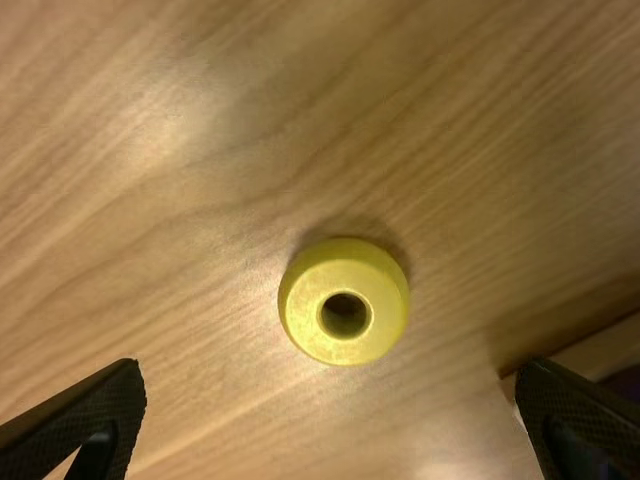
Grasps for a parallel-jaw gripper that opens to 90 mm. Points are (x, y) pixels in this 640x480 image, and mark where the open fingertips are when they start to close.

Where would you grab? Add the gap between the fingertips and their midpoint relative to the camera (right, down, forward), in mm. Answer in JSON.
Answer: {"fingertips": [[254, 292], [433, 296]], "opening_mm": 69, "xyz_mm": [7, 22, 150]}

